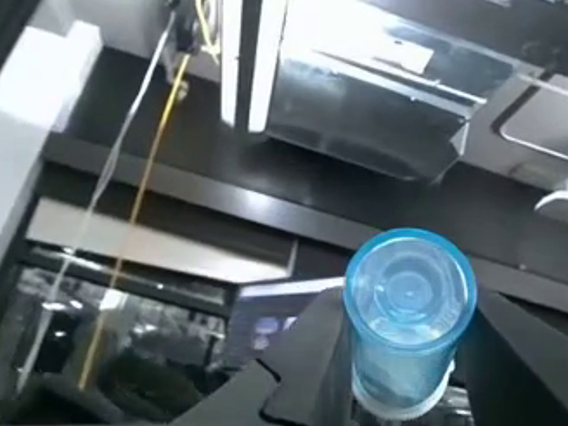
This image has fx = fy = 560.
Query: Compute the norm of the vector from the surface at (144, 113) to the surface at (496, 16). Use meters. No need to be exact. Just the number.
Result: 2.35
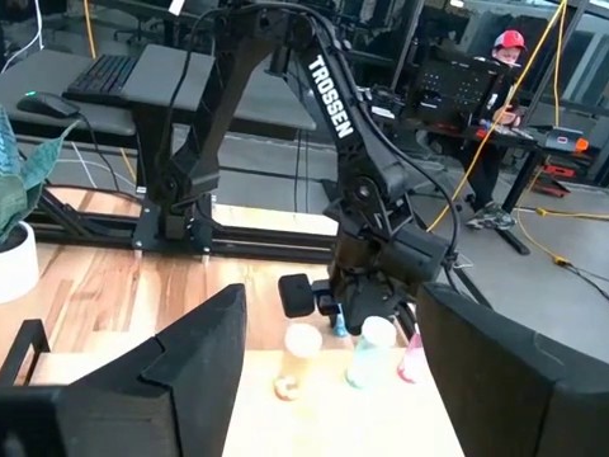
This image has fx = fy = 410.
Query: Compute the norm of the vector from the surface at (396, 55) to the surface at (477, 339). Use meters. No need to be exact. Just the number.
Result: 3.81
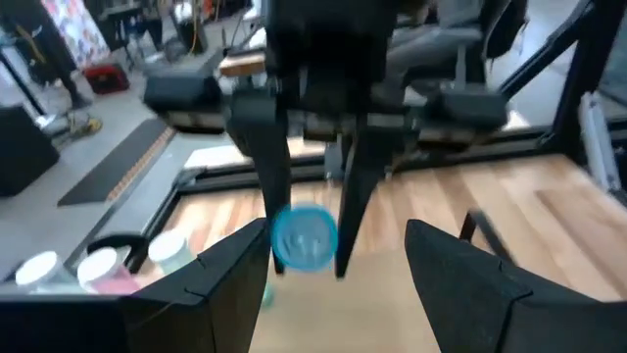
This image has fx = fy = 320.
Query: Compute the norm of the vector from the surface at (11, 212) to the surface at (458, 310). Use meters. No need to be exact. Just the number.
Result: 3.27
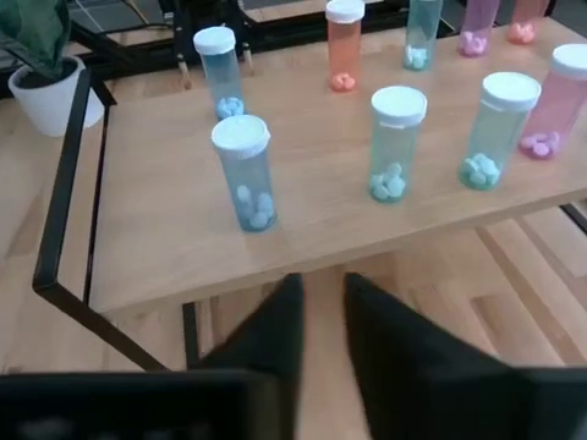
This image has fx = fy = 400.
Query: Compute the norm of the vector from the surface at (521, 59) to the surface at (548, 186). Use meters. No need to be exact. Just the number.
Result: 0.15
